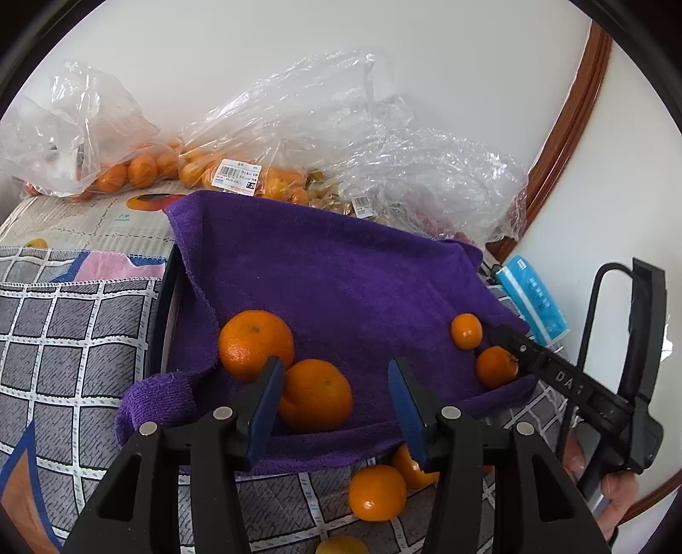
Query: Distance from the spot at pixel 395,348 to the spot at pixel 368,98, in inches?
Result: roughly 11.8in
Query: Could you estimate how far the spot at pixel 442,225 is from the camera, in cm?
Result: It's roughly 35.5cm from the lens.
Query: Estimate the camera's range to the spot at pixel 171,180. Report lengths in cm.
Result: Close to 25.7cm.
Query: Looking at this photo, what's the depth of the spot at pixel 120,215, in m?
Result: Roughly 0.180m from the viewpoint.
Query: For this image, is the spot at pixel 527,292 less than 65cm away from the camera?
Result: Yep.
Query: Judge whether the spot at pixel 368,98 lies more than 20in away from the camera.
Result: Nope.
